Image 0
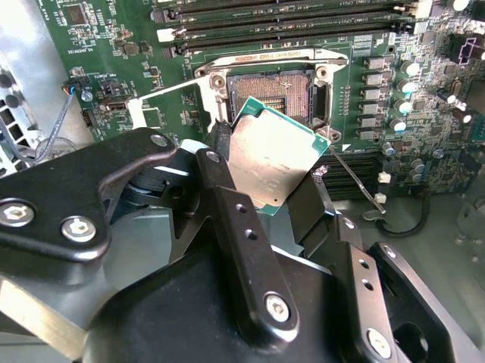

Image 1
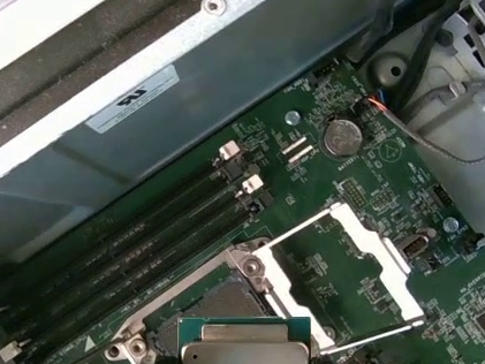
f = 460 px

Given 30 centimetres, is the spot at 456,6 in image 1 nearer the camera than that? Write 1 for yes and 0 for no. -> 1
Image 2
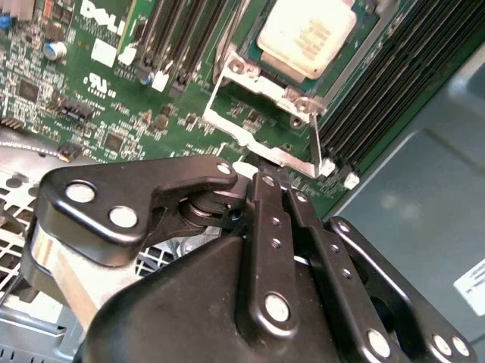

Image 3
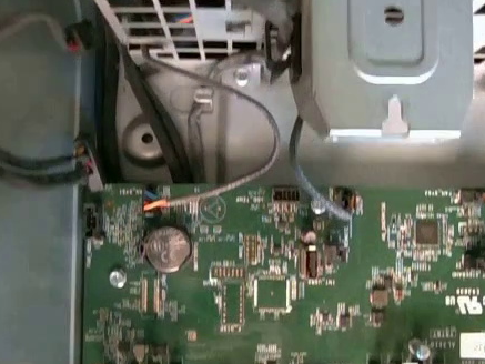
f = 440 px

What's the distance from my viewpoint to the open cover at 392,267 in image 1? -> Depth: 19.0 centimetres.
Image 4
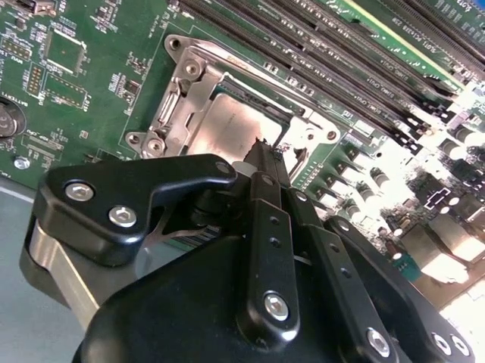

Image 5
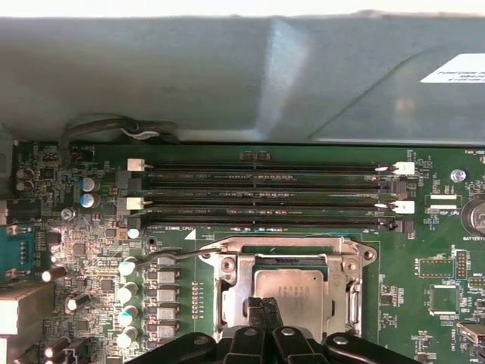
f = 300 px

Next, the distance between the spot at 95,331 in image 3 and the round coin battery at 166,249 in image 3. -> Somewhere around 5.3 centimetres.
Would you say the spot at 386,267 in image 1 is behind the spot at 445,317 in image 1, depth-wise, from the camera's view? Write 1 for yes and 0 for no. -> 0
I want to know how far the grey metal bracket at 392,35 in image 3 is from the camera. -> 13.1 centimetres or so.
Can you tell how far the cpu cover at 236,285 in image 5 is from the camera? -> Around 16.5 centimetres.
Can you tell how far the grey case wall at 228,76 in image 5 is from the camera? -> 8.6 centimetres or so.
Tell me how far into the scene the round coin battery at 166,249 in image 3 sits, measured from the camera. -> About 20.0 centimetres from the camera.
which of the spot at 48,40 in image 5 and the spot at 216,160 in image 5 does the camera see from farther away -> The spot at 216,160 in image 5, by depth.
